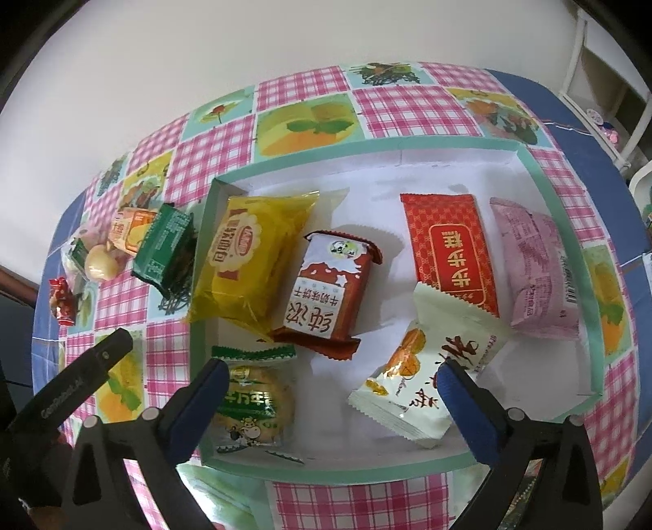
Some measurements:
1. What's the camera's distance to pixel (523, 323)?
11.8 centimeters
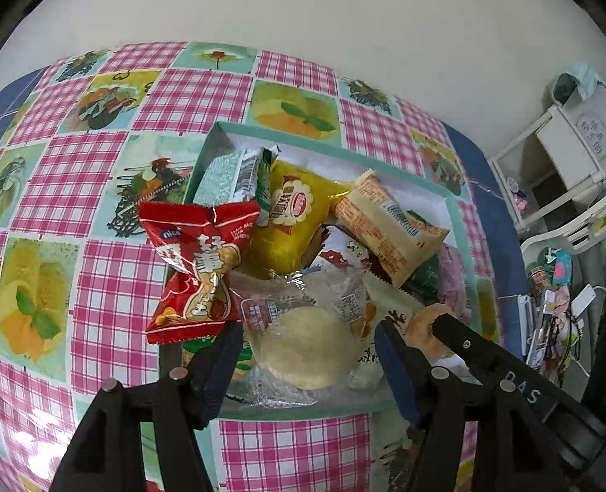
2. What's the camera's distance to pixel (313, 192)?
17.7 centimeters
